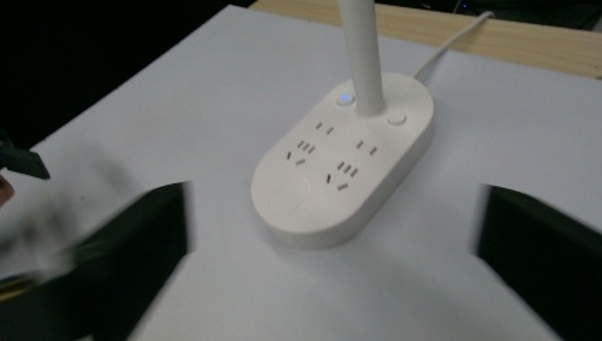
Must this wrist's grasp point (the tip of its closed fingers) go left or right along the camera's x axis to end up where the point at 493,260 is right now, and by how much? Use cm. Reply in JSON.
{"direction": "right", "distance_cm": 4.4}

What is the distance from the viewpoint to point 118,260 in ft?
0.202

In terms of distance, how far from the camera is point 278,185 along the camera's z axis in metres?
0.241

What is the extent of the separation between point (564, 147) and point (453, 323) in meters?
0.154

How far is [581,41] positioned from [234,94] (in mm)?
371

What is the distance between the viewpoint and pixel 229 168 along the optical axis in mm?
312

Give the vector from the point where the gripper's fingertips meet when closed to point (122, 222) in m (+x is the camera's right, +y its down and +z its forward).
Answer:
(-0.049, 0.005, -0.043)

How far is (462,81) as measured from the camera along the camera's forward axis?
294mm

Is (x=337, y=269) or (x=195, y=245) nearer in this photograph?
(x=337, y=269)

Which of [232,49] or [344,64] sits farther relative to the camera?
[232,49]

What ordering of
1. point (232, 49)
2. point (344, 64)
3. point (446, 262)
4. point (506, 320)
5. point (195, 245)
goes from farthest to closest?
point (232, 49)
point (344, 64)
point (195, 245)
point (446, 262)
point (506, 320)

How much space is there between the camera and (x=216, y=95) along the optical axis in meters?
0.397

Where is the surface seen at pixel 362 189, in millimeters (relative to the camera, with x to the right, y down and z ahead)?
(44, 14, 219)

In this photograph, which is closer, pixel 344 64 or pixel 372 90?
pixel 372 90

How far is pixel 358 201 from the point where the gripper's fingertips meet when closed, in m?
0.107

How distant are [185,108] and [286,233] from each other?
261 millimetres

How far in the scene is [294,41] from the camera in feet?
1.384

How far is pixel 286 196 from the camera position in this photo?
9.17 inches

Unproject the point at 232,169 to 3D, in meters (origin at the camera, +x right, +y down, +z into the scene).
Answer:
(-0.069, 0.000, 0.310)

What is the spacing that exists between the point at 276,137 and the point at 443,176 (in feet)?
0.535

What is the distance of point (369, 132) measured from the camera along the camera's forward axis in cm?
24.7

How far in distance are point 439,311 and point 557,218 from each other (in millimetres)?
142

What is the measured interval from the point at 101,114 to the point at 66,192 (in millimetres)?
143

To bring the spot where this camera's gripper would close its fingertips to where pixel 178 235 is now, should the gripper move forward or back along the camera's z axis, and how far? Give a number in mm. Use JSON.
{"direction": "back", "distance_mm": 31}

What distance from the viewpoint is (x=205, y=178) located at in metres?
0.314

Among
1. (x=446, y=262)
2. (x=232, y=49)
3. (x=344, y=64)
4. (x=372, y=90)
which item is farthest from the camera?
(x=232, y=49)

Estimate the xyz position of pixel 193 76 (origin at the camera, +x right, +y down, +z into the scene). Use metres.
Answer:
(-0.155, -0.137, 0.446)
